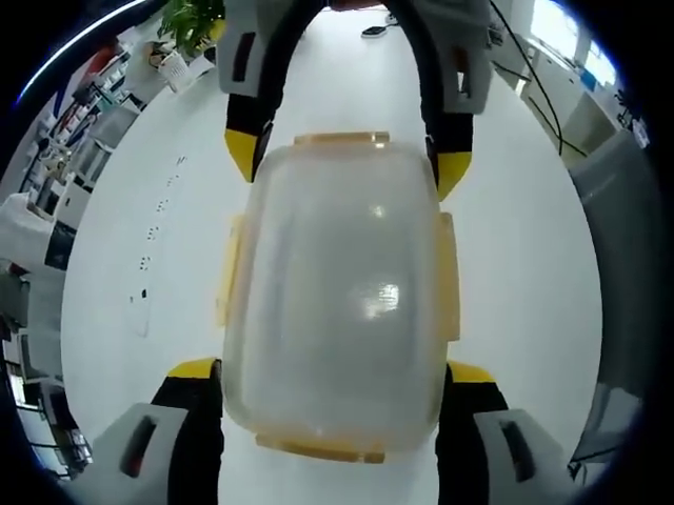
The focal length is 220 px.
* **point x=425, y=82 z-depth:** 0.07 m.
* **point x=207, y=297 observed depth:** 0.19 m.
* **depth of point x=342, y=317:** 0.14 m.
* **estimated 3D distance, point x=194, y=307 to point x=349, y=108:** 0.29 m.
